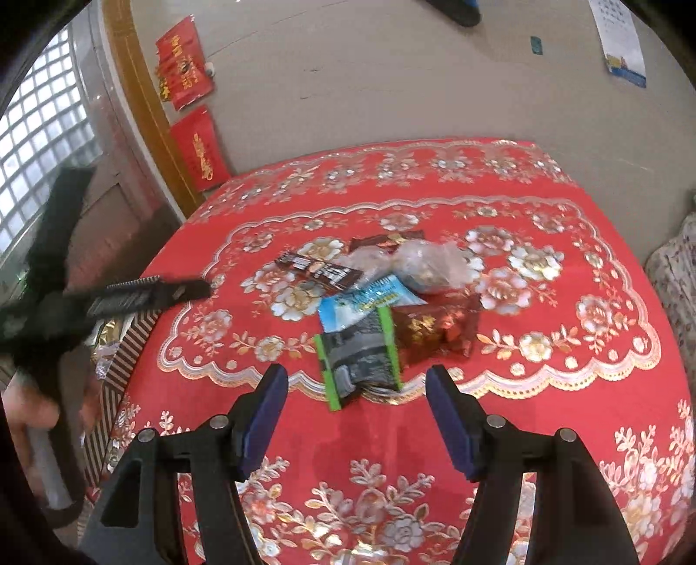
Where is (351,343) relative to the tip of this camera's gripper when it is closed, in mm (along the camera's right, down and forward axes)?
(-4, -5, 58)

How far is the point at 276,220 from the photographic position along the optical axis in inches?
15.88

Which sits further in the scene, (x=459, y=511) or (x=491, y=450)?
(x=459, y=511)

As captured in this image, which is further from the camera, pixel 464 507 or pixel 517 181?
pixel 517 181

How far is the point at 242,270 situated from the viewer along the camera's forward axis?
334 millimetres

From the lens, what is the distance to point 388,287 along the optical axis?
9.01 inches

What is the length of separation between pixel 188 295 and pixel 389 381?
0.155m

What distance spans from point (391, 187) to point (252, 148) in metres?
0.483

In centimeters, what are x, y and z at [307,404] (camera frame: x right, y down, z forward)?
(-3.8, 8.3, 19.8)

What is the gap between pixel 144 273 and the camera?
1.420ft

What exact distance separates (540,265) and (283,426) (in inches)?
11.33

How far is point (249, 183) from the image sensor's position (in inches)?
22.86

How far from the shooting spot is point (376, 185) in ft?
1.348

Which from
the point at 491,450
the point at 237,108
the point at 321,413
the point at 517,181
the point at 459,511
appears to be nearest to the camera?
the point at 491,450

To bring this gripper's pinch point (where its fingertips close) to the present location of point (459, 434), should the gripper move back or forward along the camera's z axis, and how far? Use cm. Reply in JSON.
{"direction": "back", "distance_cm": 5.5}

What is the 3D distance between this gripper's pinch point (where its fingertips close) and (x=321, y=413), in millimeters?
84

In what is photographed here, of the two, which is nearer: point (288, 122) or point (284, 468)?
point (284, 468)

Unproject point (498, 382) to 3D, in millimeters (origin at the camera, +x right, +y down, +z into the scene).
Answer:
(108, 63, 174)

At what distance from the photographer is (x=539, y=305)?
0.204 m

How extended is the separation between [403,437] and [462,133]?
0.642 m

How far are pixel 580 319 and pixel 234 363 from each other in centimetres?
33.4

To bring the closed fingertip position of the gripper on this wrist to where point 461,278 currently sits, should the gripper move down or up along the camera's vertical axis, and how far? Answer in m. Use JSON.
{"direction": "up", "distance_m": 0.053}

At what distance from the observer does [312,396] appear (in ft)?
0.661

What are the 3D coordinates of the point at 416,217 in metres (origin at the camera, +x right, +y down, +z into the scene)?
(0.079, -0.105, 0.329)

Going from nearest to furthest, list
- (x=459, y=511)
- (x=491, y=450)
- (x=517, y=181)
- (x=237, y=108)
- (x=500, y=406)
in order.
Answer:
(x=491, y=450) < (x=459, y=511) < (x=500, y=406) < (x=517, y=181) < (x=237, y=108)

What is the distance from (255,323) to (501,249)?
0.278 metres

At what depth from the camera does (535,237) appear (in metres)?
0.260
